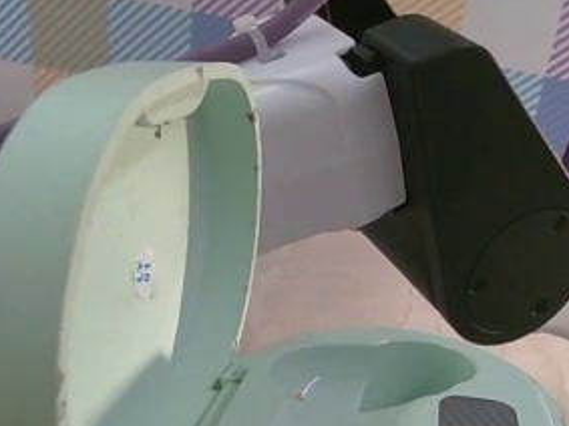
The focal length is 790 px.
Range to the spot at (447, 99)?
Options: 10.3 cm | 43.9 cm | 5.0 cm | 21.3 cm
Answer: 21.3 cm
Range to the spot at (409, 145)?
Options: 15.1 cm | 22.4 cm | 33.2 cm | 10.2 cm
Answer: 22.4 cm
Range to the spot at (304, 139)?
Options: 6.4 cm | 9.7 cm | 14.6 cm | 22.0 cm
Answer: 22.0 cm
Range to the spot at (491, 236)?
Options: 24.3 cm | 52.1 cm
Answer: 24.3 cm
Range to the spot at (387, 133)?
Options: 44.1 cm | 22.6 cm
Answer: 22.6 cm
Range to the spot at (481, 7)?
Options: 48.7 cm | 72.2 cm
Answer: 72.2 cm
